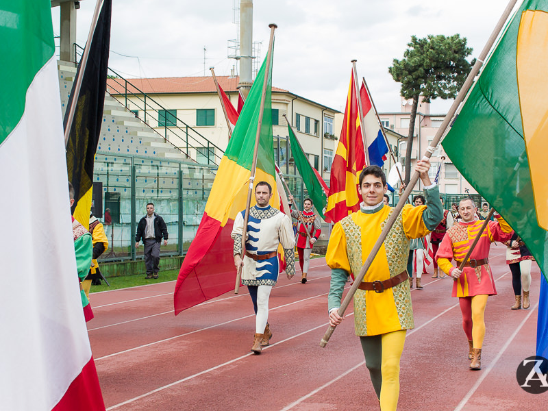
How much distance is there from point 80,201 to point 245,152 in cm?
404

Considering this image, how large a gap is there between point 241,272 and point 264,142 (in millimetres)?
2086

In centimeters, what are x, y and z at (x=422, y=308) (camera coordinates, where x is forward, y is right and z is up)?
(1209, 268, -185)

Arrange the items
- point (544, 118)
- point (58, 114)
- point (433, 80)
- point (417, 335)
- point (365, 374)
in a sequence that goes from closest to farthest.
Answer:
point (58, 114) → point (544, 118) → point (365, 374) → point (417, 335) → point (433, 80)

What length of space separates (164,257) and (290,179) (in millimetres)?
9136

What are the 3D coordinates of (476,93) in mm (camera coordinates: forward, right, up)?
(4411, 1326, 734)

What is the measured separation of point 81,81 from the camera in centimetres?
507

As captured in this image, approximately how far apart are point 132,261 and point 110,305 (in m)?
5.54

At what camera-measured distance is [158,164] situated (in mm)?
19012

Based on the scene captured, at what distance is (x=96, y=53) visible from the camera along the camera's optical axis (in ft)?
17.6

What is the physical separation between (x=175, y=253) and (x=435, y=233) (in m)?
7.45

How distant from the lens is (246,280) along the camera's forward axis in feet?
27.4

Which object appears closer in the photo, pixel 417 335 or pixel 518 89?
pixel 518 89

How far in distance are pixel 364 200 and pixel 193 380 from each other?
2938mm

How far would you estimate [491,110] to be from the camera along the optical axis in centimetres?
434

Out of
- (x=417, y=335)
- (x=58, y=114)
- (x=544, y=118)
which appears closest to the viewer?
(x=58, y=114)

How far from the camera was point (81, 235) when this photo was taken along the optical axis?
17.6ft

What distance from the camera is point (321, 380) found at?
671 centimetres

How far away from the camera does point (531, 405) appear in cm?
579

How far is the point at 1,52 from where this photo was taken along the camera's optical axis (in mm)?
2498

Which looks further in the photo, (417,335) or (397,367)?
(417,335)

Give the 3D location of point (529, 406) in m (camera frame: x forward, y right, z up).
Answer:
(5.77, 2.19, -1.72)

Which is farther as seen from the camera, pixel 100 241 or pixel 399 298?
pixel 100 241
